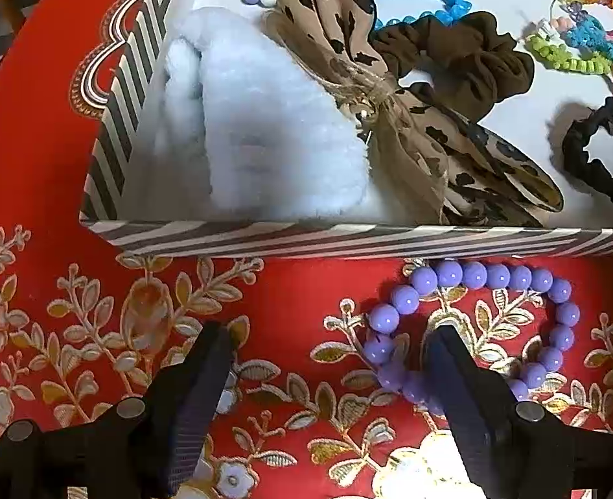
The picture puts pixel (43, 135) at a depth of 154 mm.
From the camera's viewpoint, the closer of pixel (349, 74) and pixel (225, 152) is pixel (225, 152).
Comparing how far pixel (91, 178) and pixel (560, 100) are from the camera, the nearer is pixel (91, 178).
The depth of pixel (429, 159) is 118 mm.
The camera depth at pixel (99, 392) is 123 mm.
